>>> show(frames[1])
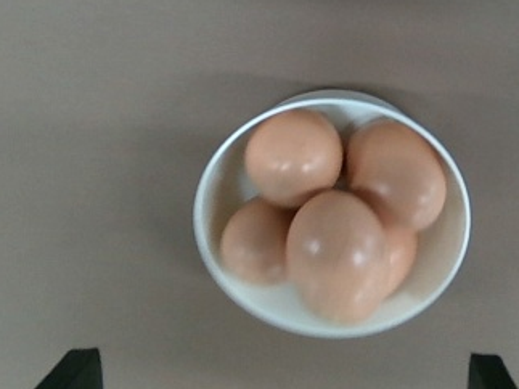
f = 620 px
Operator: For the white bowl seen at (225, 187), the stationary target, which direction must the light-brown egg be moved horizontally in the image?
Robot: left
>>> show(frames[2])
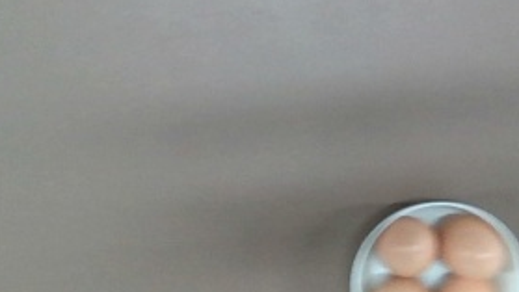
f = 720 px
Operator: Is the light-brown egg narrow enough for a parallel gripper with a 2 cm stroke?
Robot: No.
